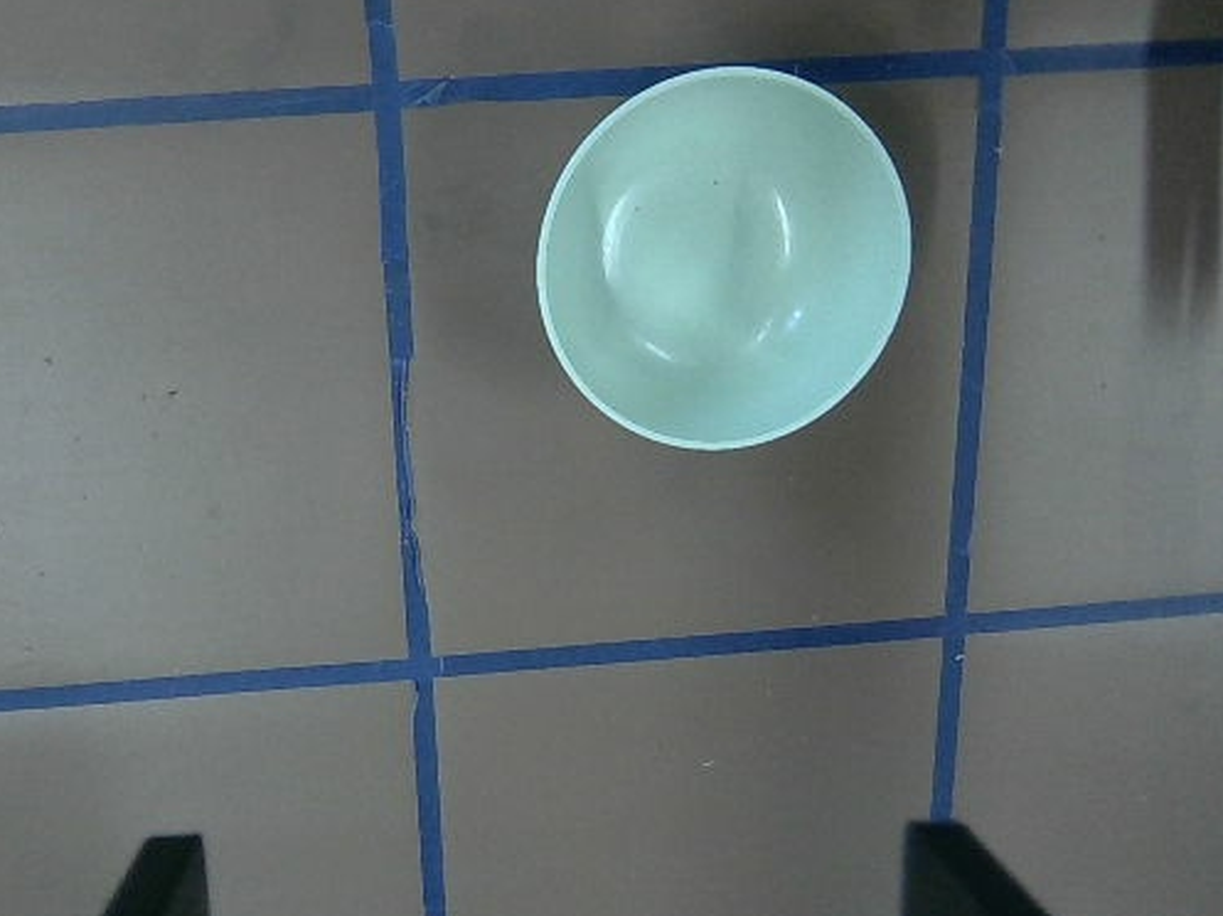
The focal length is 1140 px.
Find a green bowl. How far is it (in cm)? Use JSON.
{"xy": [727, 257], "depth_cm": 45.6}
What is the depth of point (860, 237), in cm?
42.6
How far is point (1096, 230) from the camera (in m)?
0.47
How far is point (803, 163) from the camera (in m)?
0.43
